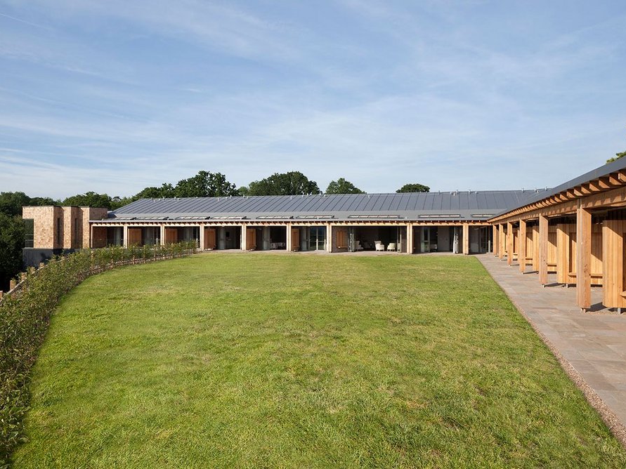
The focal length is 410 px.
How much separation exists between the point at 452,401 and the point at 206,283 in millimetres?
11222

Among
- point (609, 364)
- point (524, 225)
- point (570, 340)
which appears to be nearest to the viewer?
point (609, 364)

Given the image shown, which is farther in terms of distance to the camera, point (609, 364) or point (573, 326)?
point (573, 326)

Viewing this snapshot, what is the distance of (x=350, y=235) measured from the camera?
116 ft

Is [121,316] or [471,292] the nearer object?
[121,316]

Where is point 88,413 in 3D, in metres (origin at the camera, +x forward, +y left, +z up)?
(4.96, 2.71, -2.16)

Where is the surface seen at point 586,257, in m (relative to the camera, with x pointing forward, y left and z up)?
(9.78, -6.58, -0.55)

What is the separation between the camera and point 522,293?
11978mm

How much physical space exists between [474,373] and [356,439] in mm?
2438

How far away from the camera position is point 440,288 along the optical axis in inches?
521

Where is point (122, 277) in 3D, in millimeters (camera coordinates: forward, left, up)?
(16996, 7870, -1791)

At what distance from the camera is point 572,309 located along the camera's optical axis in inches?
381

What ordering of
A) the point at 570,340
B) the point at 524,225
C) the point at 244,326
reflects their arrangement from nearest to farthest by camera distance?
the point at 570,340
the point at 244,326
the point at 524,225

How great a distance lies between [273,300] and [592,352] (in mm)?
7312

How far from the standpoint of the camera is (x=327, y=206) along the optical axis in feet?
130

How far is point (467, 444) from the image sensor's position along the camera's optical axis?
13.2 ft

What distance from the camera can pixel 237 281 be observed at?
15.5 metres

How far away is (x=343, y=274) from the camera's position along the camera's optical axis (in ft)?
57.7

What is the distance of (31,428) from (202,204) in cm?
4055

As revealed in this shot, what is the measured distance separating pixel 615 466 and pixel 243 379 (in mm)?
4235

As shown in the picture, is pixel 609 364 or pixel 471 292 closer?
pixel 609 364

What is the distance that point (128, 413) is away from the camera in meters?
4.90

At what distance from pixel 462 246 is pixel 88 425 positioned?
31.0 m
